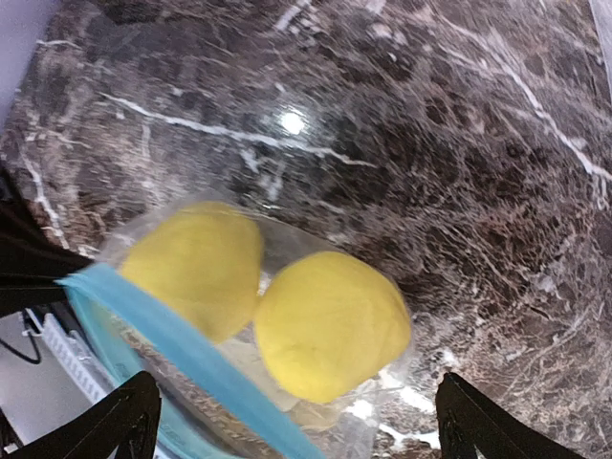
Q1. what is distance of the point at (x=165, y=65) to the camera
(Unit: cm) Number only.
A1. 25.1

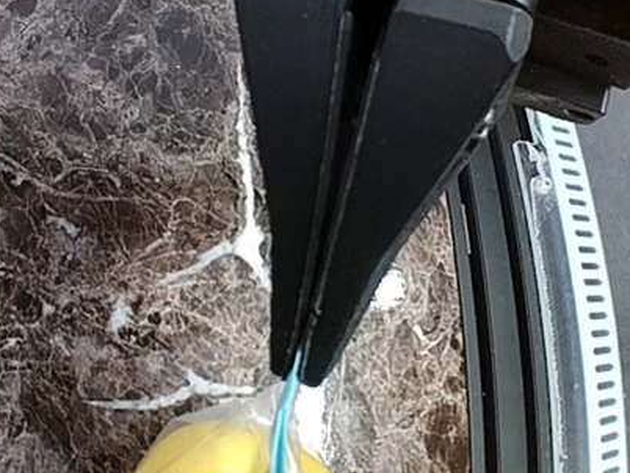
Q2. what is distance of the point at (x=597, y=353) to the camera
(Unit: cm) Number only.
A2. 29.8

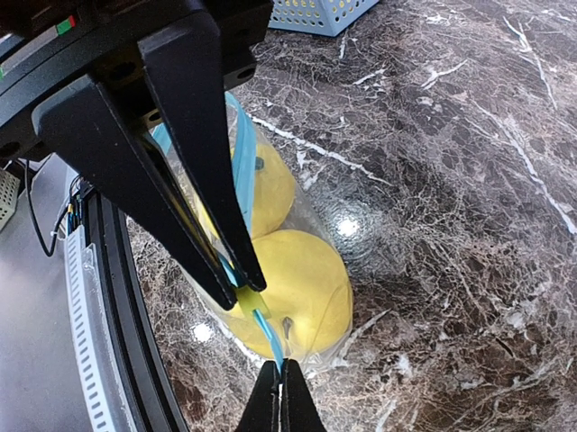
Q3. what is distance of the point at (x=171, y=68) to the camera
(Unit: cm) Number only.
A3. 6.2

